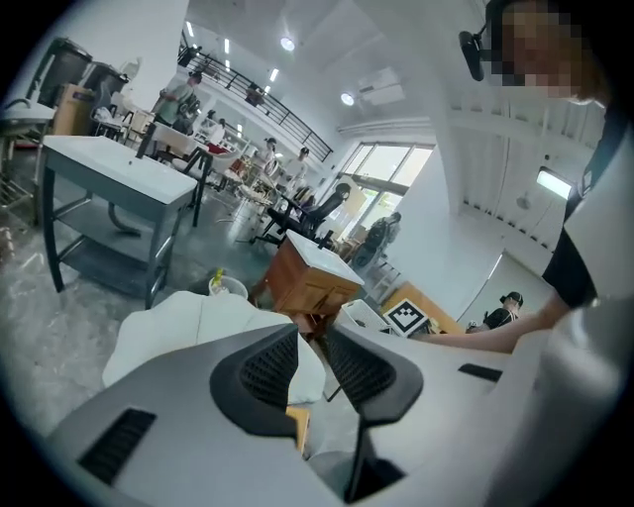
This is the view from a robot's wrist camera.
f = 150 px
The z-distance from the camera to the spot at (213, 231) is 54.5 in.
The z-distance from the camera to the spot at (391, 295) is 111.5 in.
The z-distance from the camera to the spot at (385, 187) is 161.6 in.
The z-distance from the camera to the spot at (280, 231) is 72.8 in.
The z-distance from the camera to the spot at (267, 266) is 61.8 in.
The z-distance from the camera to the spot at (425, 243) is 107.6 in.
